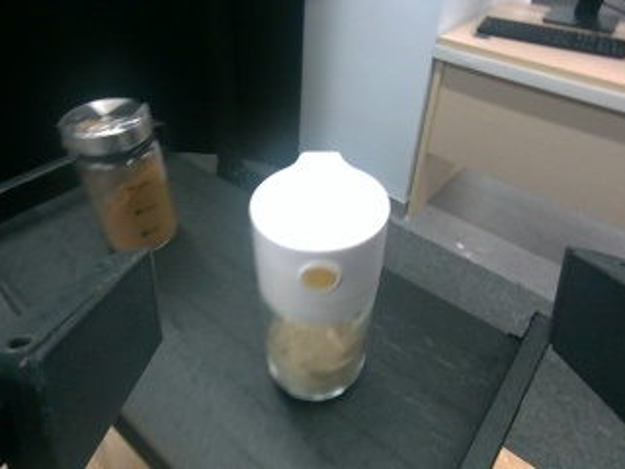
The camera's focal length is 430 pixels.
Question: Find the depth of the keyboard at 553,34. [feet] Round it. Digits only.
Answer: 5

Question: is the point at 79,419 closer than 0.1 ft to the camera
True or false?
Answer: false

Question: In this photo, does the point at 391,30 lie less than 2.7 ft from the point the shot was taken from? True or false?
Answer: false

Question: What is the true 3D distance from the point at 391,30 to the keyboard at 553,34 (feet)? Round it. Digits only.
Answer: 2

